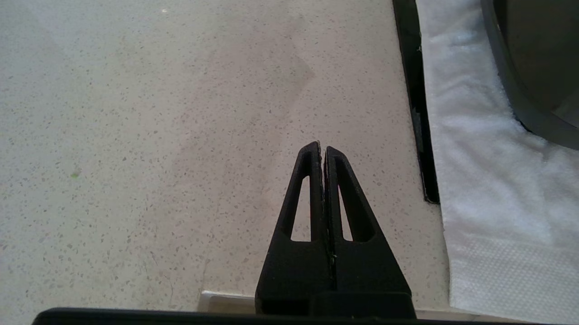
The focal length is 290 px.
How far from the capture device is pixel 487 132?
338 millimetres

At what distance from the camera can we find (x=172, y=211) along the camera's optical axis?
295mm

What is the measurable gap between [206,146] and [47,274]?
18.9 cm

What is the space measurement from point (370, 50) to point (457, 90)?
0.430 feet

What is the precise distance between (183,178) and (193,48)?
208 millimetres

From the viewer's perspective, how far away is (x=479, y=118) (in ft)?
1.136

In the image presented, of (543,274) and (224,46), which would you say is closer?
(543,274)

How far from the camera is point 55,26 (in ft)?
1.418

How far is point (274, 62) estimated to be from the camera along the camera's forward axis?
15.94 inches

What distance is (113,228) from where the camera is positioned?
28.6cm

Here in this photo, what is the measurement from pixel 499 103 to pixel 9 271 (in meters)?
0.543

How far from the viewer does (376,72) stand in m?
0.402

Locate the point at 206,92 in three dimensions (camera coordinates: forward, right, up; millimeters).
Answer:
(373, -106, 94)

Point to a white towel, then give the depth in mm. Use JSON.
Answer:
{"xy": [488, 158], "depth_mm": 322}

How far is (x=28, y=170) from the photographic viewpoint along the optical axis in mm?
316

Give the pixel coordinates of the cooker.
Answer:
[533, 67]

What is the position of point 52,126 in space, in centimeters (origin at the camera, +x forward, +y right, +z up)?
(34.5, -28.2, 4.8)

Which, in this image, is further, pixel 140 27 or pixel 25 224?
pixel 140 27
